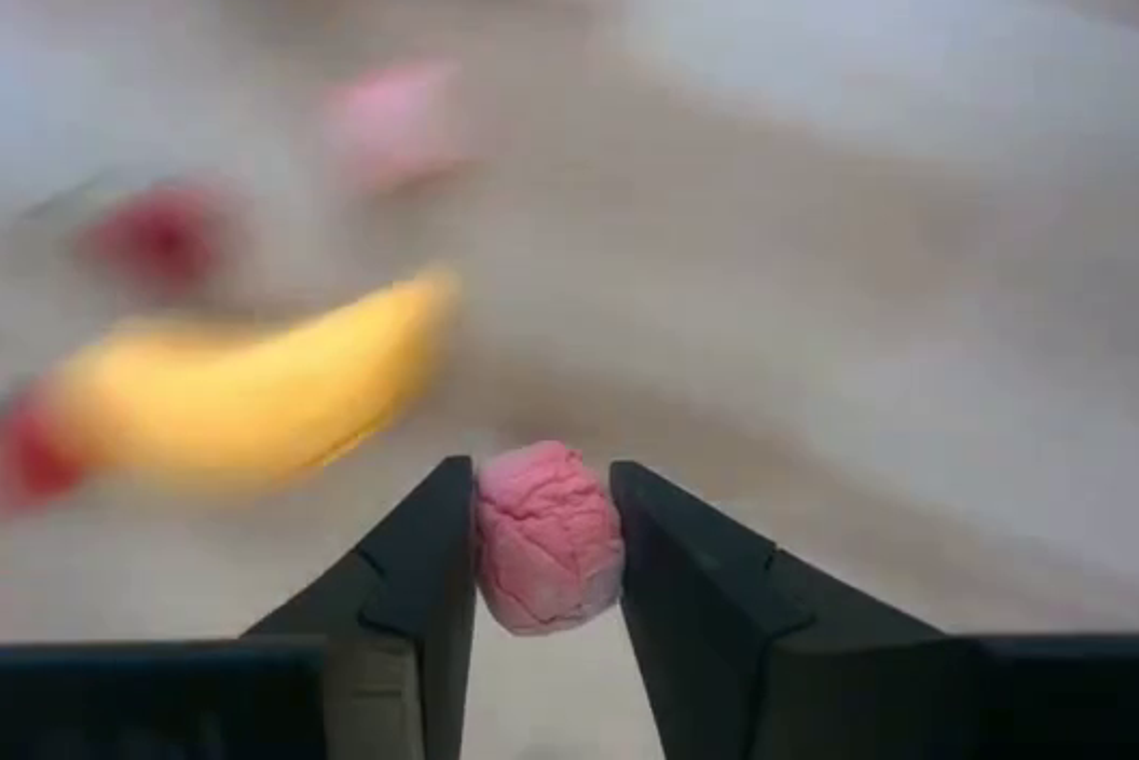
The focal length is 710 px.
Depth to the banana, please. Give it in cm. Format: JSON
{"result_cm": 16.2}

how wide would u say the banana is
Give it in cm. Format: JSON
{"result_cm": 3.8}

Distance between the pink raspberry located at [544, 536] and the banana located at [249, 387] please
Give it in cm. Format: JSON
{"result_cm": 9.5}

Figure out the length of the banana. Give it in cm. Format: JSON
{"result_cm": 10.4}

